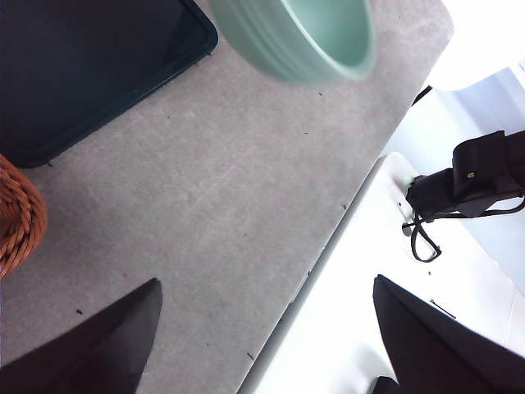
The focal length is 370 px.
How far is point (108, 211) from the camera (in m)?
0.324
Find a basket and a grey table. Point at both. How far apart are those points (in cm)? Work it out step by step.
Basket: pixel (15, 217), depth ≈ 24.3 cm
Grey table: pixel (213, 213), depth ≈ 37.7 cm
Gap across the image ≈ 10.8 cm
Depth gap = 37.7 - 24.3 = 13.4 cm
Distance = sqrt(gap across the image^2 + depth gap^2) = sqrt(10.8^2 + 13.4^2) = 17.2 cm
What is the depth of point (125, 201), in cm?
33.4
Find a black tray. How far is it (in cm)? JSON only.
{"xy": [81, 73], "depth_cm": 33.9}
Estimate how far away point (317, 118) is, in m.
0.496
